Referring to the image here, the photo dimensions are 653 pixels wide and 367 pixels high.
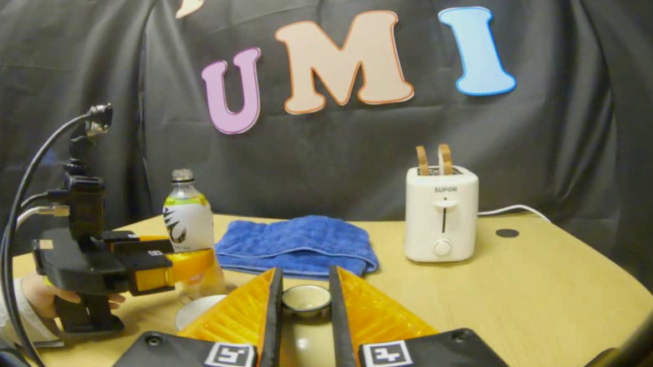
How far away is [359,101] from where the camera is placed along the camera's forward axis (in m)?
0.718

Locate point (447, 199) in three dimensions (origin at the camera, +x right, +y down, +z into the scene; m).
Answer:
(0.191, 0.031, 0.391)

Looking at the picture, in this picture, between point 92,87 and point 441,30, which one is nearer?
point 441,30

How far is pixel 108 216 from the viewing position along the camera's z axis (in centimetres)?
84.0

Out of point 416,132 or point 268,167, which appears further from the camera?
point 268,167

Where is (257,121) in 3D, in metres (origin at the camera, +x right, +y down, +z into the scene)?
(-0.225, -0.229, 0.833)

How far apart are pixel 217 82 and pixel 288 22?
1.179 ft

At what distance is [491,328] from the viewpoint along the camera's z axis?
0.744 feet

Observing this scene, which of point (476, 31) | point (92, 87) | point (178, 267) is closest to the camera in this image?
point (178, 267)

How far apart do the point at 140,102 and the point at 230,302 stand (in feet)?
4.319

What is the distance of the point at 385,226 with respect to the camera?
2.203 feet

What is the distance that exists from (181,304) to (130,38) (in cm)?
142.3

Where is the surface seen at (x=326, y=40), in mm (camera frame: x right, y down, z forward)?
(6, -491, 707)

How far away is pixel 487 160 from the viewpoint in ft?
1.993

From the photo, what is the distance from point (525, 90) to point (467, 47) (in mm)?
208

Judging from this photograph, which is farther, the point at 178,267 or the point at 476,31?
the point at 476,31

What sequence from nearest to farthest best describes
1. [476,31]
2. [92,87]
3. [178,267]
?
[178,267], [476,31], [92,87]

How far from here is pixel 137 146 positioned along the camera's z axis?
98.8cm

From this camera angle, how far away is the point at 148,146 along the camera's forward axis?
1.005 metres

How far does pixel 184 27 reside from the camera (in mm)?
909

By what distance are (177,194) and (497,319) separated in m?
0.440

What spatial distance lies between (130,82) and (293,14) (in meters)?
0.863

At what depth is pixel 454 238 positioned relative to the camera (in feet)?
1.305
